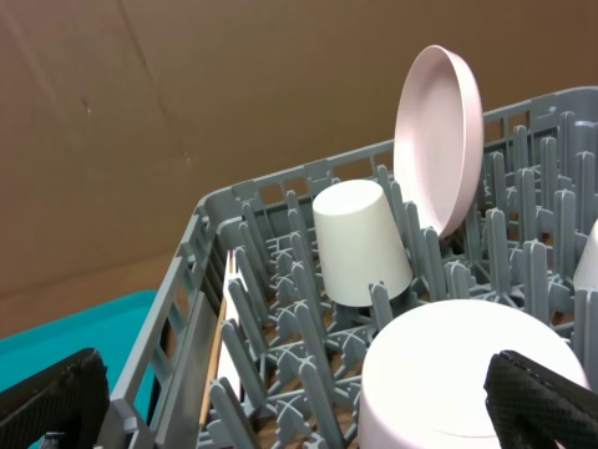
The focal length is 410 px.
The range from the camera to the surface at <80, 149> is 57.8 centimetres.
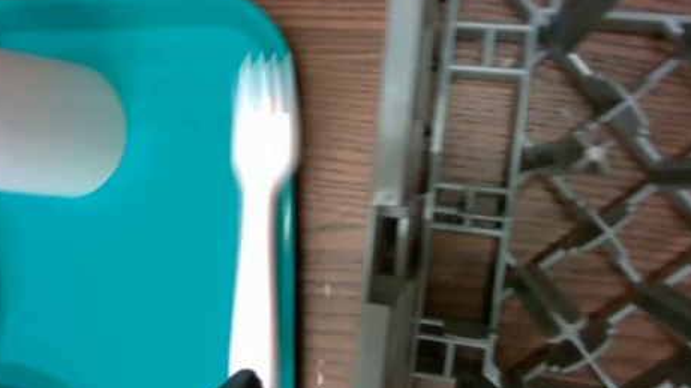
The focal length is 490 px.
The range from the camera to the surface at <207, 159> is 26.0 centimetres.
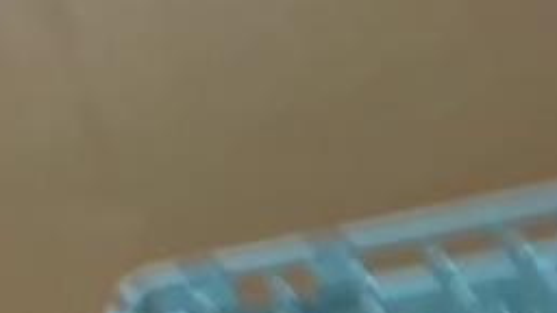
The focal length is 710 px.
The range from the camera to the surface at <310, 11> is 56.4 centimetres.
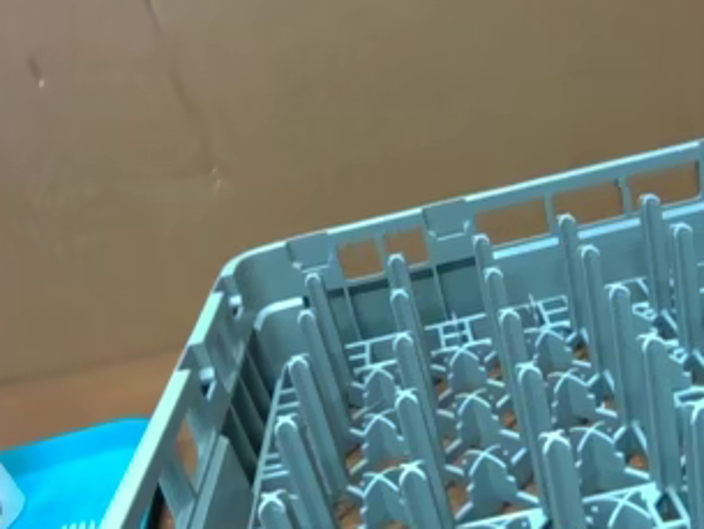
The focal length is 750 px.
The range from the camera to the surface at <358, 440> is 44.7 centimetres.
